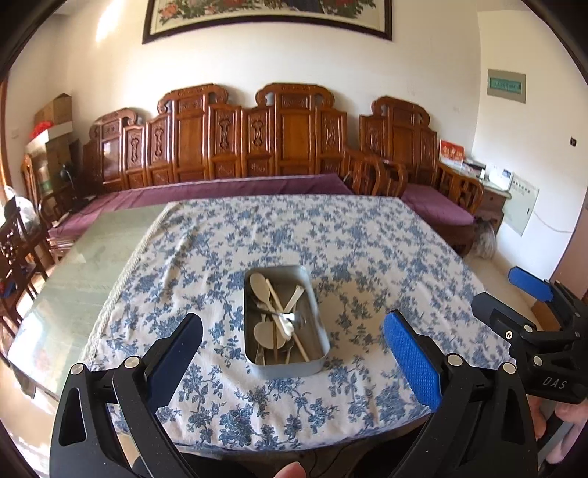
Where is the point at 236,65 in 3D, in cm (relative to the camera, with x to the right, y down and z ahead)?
(-38.4, -123.4, 109.7)

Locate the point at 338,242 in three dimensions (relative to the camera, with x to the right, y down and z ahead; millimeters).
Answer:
(123, -21, 618)

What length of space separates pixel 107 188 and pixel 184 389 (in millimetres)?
1784

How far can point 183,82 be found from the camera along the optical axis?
110.1cm

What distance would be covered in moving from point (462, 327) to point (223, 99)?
164.9 centimetres

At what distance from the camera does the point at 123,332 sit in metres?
0.34

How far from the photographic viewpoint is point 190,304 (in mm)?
416

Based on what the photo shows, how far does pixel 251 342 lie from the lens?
349 millimetres

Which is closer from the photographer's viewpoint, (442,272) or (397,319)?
(397,319)

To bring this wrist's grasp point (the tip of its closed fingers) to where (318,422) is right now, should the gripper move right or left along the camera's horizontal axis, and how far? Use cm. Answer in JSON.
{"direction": "right", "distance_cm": 3.5}

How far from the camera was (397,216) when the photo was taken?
2.575ft

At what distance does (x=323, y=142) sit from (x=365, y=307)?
1.27 metres

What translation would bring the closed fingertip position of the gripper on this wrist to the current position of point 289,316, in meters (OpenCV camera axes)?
(-0.007, 0.074, 0.233)

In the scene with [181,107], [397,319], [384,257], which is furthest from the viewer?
[181,107]

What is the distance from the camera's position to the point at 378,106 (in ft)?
4.27

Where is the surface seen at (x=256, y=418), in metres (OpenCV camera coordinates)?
(-0.052, 0.238, 0.251)

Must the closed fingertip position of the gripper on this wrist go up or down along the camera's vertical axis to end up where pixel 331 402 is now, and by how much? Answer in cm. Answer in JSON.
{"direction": "down", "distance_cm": 19.1}

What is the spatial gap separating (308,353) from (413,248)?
461 mm

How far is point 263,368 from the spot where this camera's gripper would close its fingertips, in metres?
0.20

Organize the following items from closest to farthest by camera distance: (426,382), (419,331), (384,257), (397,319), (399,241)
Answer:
1. (426,382)
2. (397,319)
3. (419,331)
4. (384,257)
5. (399,241)

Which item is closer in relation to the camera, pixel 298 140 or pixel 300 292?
pixel 300 292

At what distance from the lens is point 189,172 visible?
136.1 cm

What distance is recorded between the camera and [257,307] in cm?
40.7

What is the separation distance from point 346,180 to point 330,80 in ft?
2.45

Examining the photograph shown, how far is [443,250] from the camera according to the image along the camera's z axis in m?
0.61

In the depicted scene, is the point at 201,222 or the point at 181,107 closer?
the point at 201,222

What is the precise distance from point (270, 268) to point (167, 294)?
23.7cm
